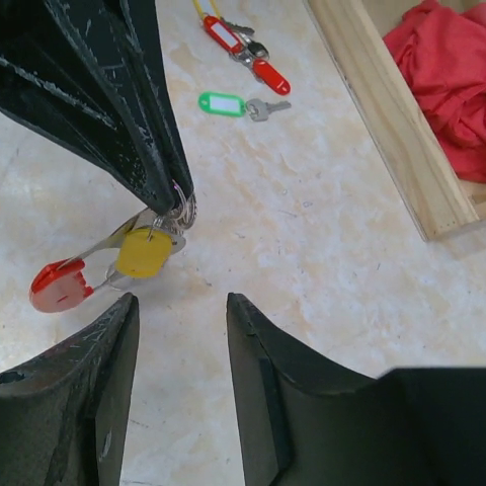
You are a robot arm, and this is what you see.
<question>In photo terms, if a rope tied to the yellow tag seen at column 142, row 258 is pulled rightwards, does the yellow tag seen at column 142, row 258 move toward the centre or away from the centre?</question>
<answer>toward the centre</answer>
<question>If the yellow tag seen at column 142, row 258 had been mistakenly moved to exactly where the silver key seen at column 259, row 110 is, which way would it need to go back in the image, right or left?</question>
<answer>left</answer>
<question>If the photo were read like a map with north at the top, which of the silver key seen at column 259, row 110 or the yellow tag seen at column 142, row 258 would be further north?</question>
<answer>the silver key</answer>
